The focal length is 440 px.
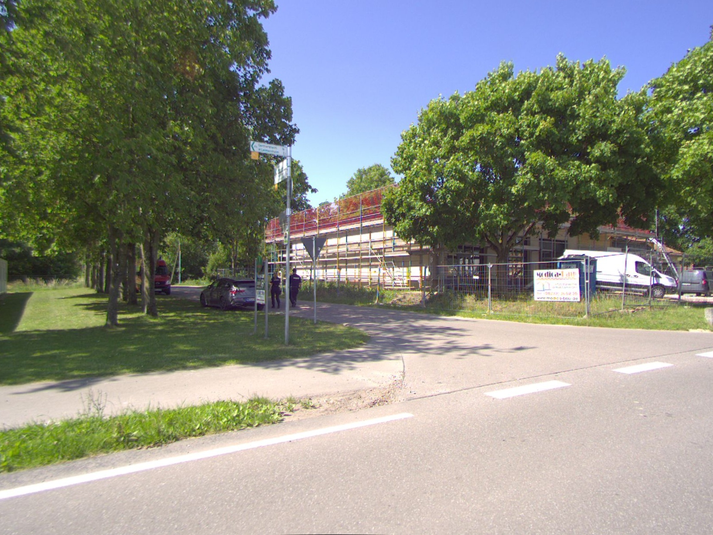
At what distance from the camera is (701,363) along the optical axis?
25.3 ft

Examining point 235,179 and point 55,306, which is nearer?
point 235,179

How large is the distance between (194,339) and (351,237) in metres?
23.8

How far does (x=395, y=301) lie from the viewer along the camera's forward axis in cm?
2077

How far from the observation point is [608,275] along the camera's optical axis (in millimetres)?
26483

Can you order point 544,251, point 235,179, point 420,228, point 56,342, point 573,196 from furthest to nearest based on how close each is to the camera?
point 544,251, point 420,228, point 573,196, point 235,179, point 56,342

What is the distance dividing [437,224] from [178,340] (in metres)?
12.7

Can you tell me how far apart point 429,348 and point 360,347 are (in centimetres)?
138

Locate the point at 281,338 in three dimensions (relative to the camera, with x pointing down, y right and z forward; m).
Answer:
(1.43, -1.59, 9.14)

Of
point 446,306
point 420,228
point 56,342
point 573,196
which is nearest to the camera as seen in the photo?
point 56,342

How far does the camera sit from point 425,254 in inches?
1040

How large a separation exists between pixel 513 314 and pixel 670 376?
8855mm

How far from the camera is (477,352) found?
832 cm

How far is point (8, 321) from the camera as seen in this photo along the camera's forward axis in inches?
577

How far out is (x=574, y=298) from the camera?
1675 cm

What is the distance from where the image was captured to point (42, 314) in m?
16.7

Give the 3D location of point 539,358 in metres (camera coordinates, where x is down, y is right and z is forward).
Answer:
(1.53, 3.20, 7.85)

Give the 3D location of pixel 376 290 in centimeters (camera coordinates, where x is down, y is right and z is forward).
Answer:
(123, 114, 2511)

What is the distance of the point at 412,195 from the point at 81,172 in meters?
13.9

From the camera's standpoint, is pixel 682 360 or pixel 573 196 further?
pixel 573 196

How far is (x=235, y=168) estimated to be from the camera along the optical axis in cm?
1321

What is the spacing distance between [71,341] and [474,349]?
8.83 m

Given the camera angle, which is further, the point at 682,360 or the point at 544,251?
the point at 544,251
